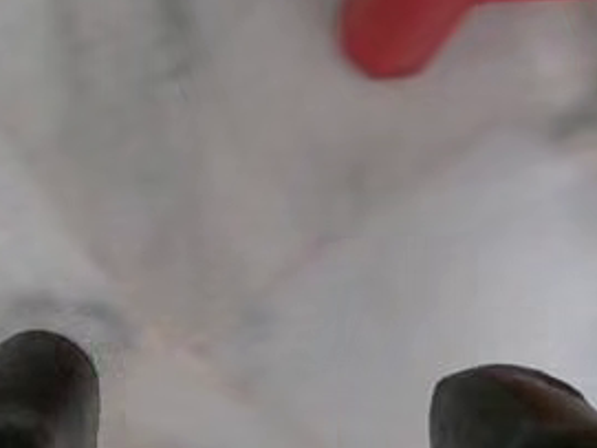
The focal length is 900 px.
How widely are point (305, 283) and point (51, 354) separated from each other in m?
0.565

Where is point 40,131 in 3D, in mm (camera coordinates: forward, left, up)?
(660, 191, 68)

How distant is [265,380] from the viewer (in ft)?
2.095

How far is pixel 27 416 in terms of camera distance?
0.251 ft

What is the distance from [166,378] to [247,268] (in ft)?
0.328

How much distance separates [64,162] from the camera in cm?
65.6

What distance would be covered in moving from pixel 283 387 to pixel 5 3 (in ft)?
1.165

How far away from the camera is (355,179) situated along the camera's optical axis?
68.1 cm

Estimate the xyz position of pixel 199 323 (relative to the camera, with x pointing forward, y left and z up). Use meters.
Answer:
(0.642, 0.072, -0.072)

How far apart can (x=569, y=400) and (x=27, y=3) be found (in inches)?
26.07

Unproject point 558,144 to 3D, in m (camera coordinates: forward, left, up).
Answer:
(0.712, -0.194, 0.057)

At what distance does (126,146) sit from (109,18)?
0.330 feet

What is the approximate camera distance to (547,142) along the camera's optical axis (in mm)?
711

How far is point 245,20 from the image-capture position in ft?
2.296

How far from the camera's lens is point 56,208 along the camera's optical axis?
647 millimetres

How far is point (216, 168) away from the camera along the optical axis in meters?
0.670

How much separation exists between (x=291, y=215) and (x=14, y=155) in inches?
8.23

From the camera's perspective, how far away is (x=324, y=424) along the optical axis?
0.637 metres
